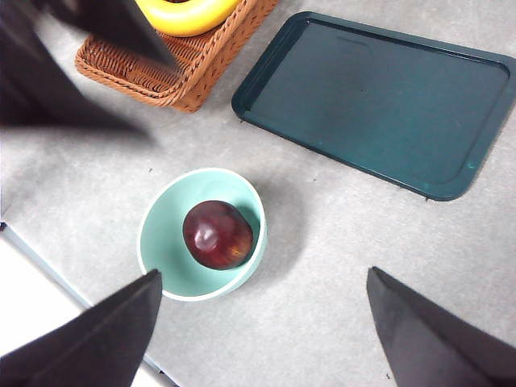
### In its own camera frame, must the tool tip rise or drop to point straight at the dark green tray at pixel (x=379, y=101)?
up

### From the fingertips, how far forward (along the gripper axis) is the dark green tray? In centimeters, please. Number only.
27.8

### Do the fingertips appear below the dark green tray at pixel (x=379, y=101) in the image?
yes

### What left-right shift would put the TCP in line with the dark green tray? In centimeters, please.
right by 11.7

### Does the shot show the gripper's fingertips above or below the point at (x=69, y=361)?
above

